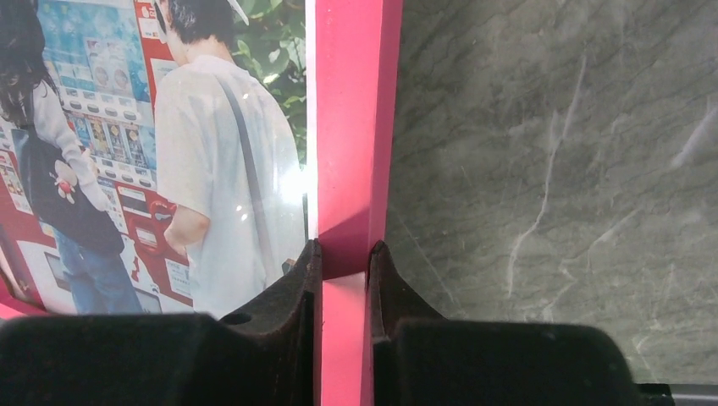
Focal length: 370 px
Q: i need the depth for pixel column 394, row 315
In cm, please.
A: That's 7.4 centimeters.
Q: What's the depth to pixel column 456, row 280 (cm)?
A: Its depth is about 21.8 centimeters.
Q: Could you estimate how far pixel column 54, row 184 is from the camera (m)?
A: I'd say 0.216 meters.
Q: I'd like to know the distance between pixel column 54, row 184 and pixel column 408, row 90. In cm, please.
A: About 21.4 centimeters.
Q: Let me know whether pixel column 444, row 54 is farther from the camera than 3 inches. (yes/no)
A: yes
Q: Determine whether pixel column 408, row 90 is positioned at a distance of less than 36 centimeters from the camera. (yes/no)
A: yes
